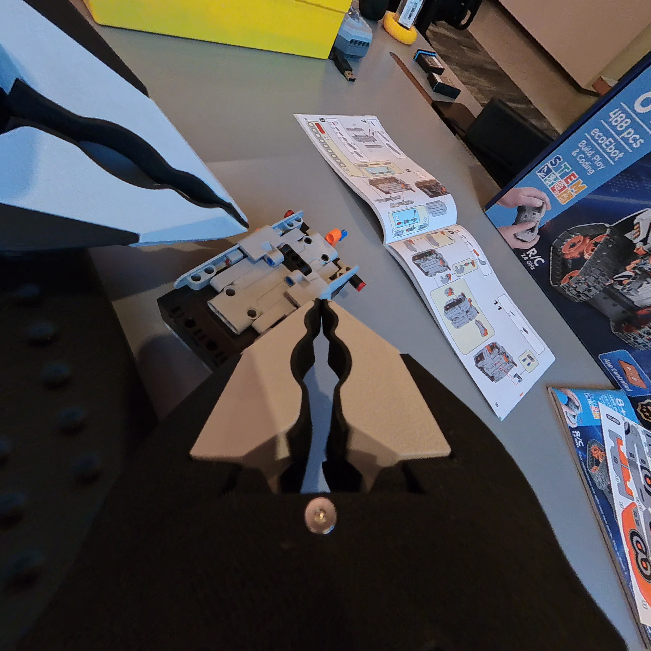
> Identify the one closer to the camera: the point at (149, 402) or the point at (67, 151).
point at (67, 151)
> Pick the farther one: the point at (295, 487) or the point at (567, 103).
point at (567, 103)
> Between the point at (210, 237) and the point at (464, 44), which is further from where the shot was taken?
point at (464, 44)
